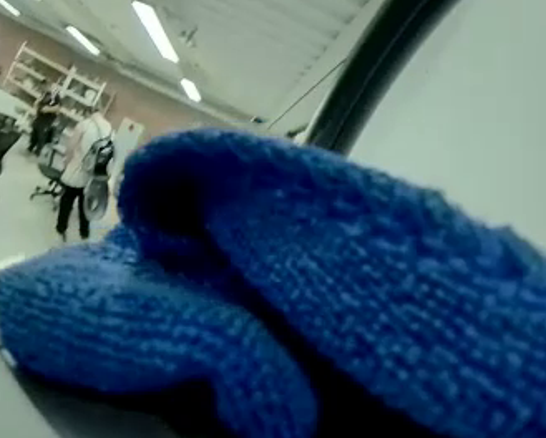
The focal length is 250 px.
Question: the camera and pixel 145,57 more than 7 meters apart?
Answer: no

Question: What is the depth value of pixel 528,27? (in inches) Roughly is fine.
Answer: 10 inches

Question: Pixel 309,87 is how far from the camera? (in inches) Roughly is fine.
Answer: 86 inches

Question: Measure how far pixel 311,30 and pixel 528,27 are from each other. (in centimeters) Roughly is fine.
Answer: 167 centimeters

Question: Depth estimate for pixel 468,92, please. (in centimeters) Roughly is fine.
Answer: 45 centimeters

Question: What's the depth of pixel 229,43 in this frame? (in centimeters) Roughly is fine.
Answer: 224 centimeters

